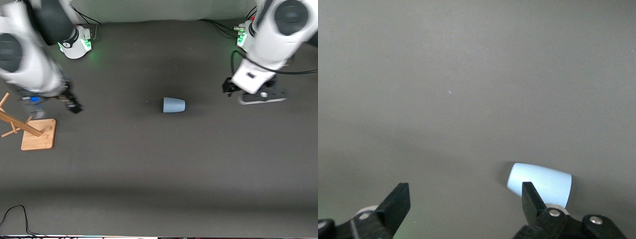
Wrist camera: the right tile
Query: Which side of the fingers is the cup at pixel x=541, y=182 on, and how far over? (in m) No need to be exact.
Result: 0.12 m right or so.
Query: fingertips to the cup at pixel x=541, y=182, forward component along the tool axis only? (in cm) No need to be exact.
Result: Looks like 17 cm.
